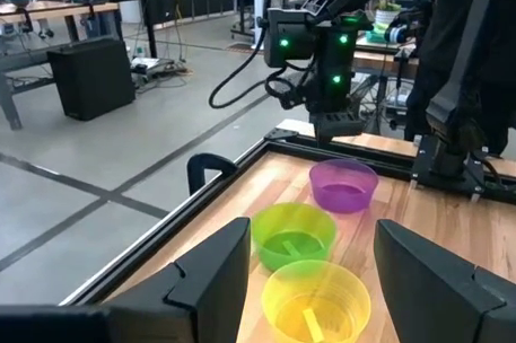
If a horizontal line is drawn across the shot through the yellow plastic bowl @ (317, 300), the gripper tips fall above it.
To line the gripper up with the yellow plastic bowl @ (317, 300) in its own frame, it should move 28 millimeters right and 243 millimeters down.
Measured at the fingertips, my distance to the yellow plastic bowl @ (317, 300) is 364 millimeters.
